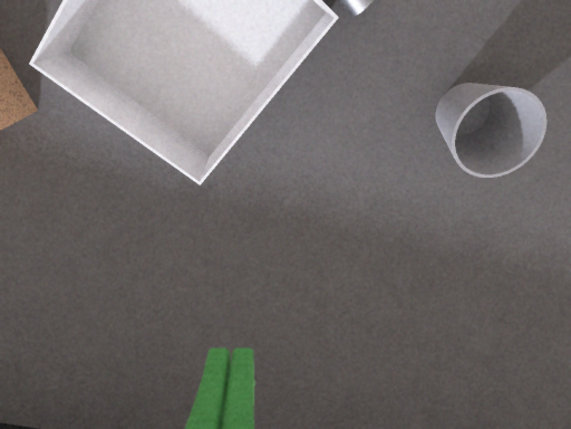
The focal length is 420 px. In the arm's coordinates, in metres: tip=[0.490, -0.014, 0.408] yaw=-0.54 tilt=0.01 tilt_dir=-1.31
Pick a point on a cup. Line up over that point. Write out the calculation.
Cup: at (491, 127)
Spot straight below the gripper: (266, 73)
Offset right in the picture ≈ 0.226 m
Offset up in the picture ≈ -0.048 m
Picture right, in the arm's axes = (cos(yaw), sin(yaw)) = (cos(-0.54), sin(-0.54)) = (0.858, -0.514)
Picture up, in the arm's axes = (-sin(yaw), cos(yaw)) = (0.514, 0.858)
Move = offset right × picture right + offset up × picture up = 0.226 × (0.858, -0.514) + (-0.048) × (0.514, 0.858) = (0.169, -0.157) m
New position = tip + move = (0.490, -0.014) + (0.169, -0.157) = (0.659, -0.171) m
Distance to move = √(0.169² + (-0.157)²) = 0.231 m
Lined up to begin with (within 0.02 m)? 0.231 ≥ 0.02, so no
